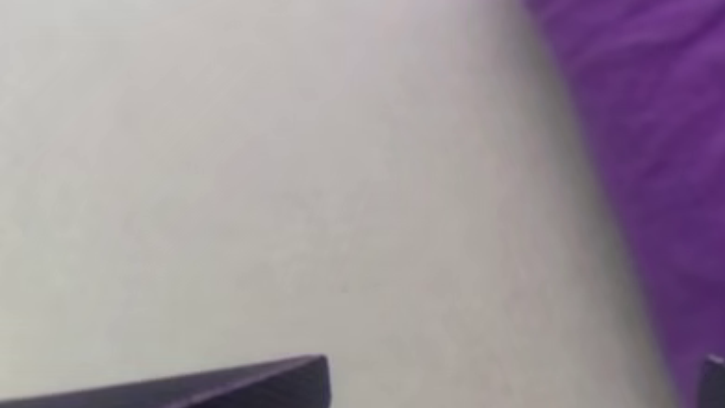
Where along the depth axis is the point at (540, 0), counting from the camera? 16.3 cm
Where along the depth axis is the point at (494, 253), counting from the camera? 17.7 cm
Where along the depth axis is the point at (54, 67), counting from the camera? 16.6 cm
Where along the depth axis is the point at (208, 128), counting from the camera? 17.0 cm
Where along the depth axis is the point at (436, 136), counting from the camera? 17.9 cm
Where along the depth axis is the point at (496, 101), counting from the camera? 18.3 cm
